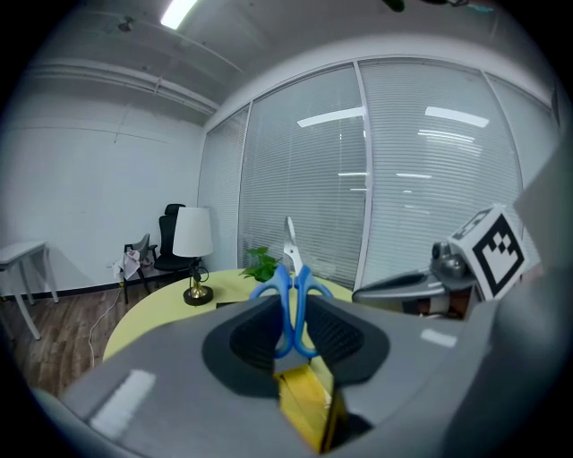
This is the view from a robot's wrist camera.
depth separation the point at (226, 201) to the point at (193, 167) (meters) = 0.414
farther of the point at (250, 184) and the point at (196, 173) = point at (196, 173)
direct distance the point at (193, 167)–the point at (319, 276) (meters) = 2.326
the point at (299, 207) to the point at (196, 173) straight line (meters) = 1.928
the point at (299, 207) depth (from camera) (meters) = 0.917
